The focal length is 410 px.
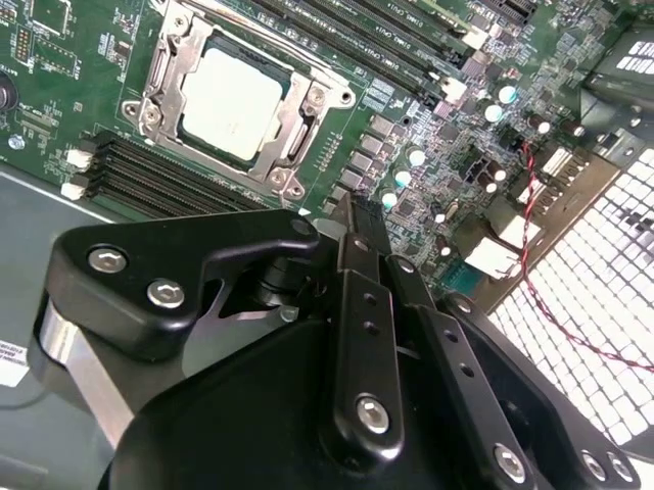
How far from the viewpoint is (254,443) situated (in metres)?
0.060

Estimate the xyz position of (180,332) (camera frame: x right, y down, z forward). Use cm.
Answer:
(-2.6, 1.6, 7.1)

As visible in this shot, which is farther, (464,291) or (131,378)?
(464,291)

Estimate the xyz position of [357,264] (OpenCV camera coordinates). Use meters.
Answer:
(0.009, 0.006, 0.113)

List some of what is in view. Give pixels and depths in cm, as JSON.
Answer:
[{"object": "thin locking lever", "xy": [275, 45], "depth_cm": 18.4}, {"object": "cpu", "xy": [233, 103], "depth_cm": 19.3}]

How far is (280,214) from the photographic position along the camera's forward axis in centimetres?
11.7

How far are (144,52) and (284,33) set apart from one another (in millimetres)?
68

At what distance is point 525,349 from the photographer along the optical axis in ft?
0.590

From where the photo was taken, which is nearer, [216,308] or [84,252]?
[84,252]

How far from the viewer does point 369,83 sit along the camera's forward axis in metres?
0.192

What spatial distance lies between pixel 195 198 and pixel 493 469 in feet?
0.653

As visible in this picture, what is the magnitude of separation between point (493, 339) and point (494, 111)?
0.122 metres

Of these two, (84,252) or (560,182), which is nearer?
(84,252)

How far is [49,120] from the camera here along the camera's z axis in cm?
21.0

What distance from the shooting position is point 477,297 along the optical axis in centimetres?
22.6

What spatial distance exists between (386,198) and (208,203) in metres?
0.098

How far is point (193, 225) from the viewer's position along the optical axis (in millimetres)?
95

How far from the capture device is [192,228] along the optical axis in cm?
9.3
